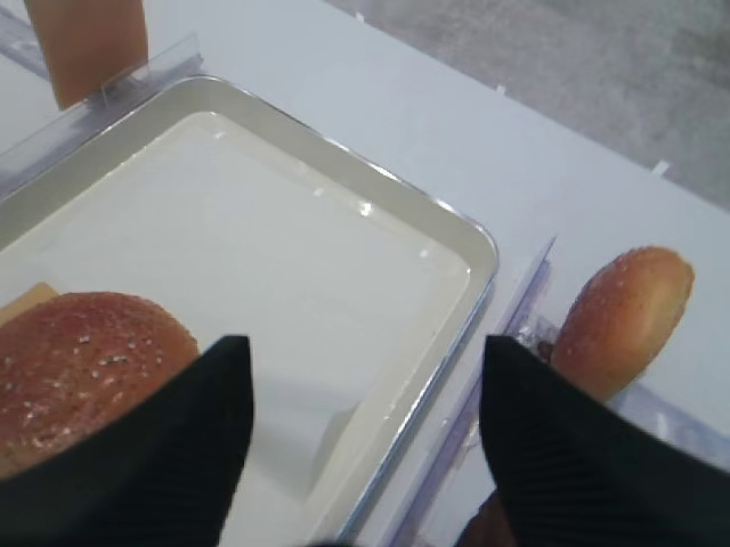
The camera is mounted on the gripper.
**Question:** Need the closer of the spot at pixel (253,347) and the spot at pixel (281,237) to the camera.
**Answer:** the spot at pixel (253,347)

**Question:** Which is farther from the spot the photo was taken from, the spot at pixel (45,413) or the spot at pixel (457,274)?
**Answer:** the spot at pixel (457,274)

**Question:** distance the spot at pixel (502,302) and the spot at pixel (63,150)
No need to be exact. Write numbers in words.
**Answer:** two hundred eighty-eight millimetres

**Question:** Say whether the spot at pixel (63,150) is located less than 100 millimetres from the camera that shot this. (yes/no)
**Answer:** no

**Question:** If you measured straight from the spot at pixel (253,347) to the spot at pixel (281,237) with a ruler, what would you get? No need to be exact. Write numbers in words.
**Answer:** two hundred fifty millimetres

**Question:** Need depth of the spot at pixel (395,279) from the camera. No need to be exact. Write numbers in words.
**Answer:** three hundred fifty-one millimetres

